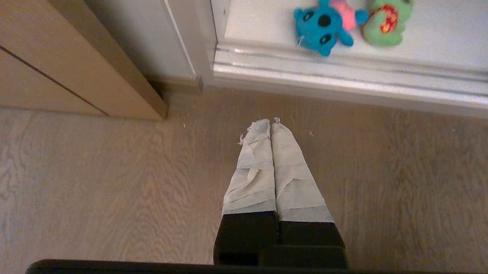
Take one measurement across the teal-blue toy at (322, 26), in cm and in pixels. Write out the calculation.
Physical size: about 11.0 cm
Endpoints: (297, 38), (341, 19)
Size in the image = sqrt((341 - 297)^2 + (38 - 19)^2) = 48 px
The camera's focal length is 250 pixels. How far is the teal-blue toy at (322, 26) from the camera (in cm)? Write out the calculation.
Distance = focal length * physical size / size in the image = 250 * 11.0 / 48 = 57.3 cm
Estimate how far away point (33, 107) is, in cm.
64.1
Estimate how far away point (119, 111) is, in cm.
61.6
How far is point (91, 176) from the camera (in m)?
0.624
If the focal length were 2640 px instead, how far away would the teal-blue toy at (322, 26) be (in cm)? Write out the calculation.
Distance = focal length * physical size / size in the image = 2640 * 11.0 / 48 = 605.0 cm
